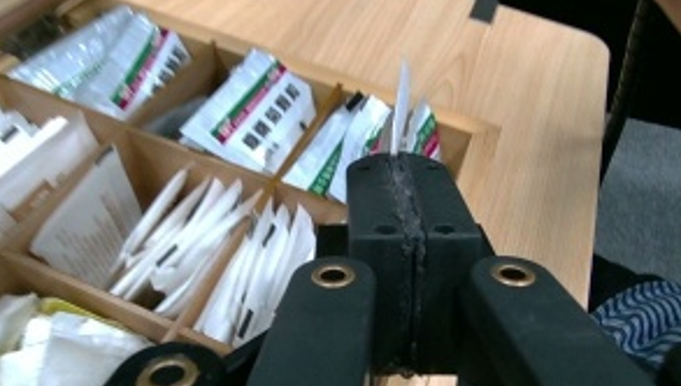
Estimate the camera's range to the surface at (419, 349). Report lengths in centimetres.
Along the camera's viewing axis, the surface at (419, 349) is 8.6 centimetres out.
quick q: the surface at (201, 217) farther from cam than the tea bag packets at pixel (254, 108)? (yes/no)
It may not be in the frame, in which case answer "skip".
no
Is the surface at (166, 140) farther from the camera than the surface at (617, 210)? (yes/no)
no
